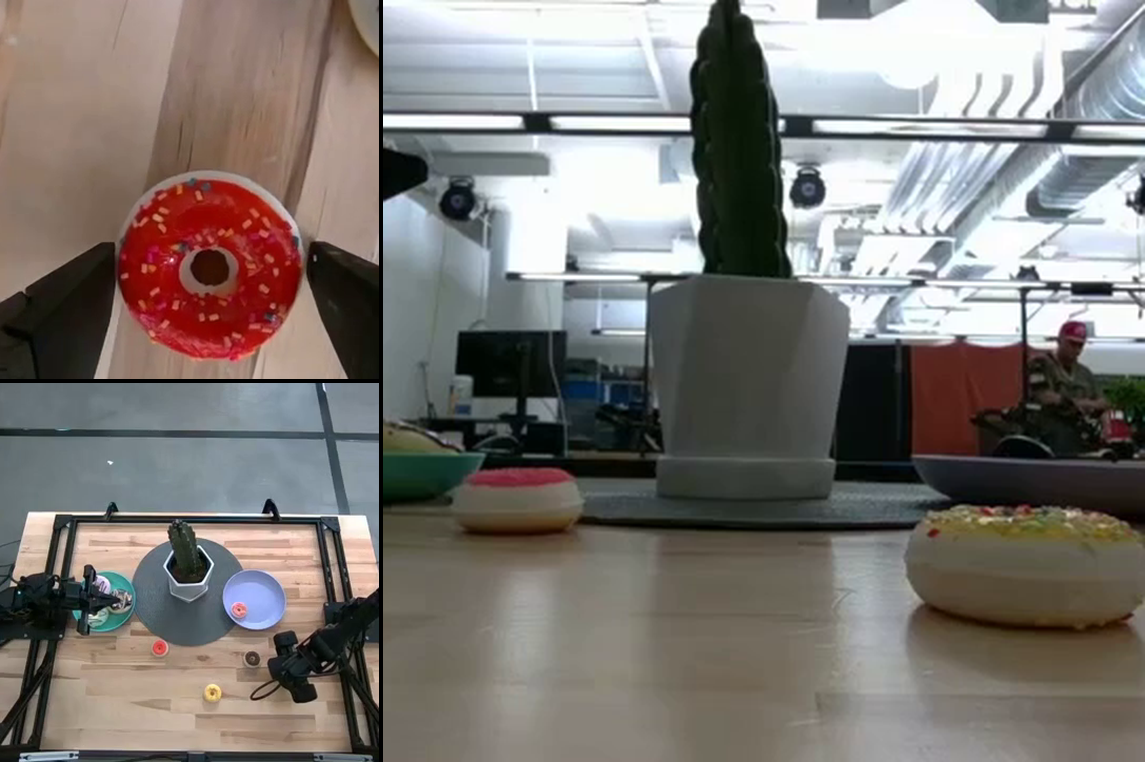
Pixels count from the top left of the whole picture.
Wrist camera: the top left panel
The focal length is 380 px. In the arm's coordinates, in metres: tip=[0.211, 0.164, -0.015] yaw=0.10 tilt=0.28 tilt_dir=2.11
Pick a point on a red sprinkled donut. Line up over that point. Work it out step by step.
Red sprinkled donut: at (209, 267)
Where the gripper would land: (215, 256)
Error right in the picture ~ -0.001 m
Error up in the picture ~ -0.001 m
Picture right, in the arm's axes = (cos(yaw), sin(yaw)) = (cos(0.10), sin(0.10)) = (0.995, 0.100)
Picture up, in the arm's axes = (-sin(yaw), cos(yaw)) = (-0.100, 0.995)
Move = error right * picture right + error up * picture up = -0.001 * (0.995, 0.100) + (-0.001) * (-0.100, 0.995) = (-0.001, -0.001) m
Goal = tip + move = (0.211, 0.164) + (-0.001, -0.001) = (0.210, 0.163) m
Distance to move = sqrt((-0.001)**2 + (-0.001)**2) = 0.001 m
Lined up already (within 0.02 m)? 0.001 < 0.02, so yes
